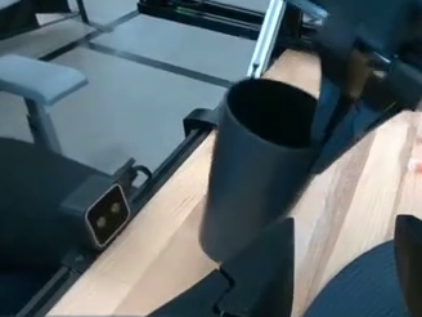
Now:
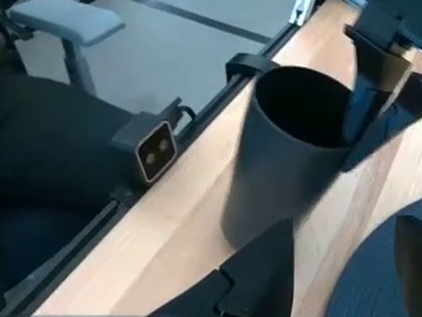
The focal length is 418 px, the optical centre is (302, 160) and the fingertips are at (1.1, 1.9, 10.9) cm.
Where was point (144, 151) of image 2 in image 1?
[95, 215]
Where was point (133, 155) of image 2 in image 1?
[82, 220]
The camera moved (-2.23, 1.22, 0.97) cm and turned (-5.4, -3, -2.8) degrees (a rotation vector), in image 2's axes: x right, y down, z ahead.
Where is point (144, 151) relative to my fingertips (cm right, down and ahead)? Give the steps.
Same point in image 1: (95, 215)
Lens distortion: small
With the camera's turn undone = (95, 215) rotated by (5.4, 3, 2.8) degrees = (121, 165)
Disparity in x = 121 - 144 = -23 px
Pixels from centre = 121 - 302 = -181 px
Depth = (focal length * move right - pixels from centre * move ahead) / disparity = (418 * (-2.23) - (-181) * 0.97) / (-23) = (-932.14 - (-175.57)) / (-23) = -756.57 / (-23) = 32.9 cm
Right of the camera = (x - centre x) * depth / focal length = (144 - 302) * 32.9 / 418 = -12.4 cm
Down from the camera = (y - centre y) * depth / focal length = (151 - 160) * 32.9 / 418 = -0.7 cm
From the fingertips = (right, down, depth) - fingertips = (-12.4, -0.7, 32.9) - (1.1, 1.9, 10.9) = (-13.5, -2.6, 22.0) cm
Between the fingers? no
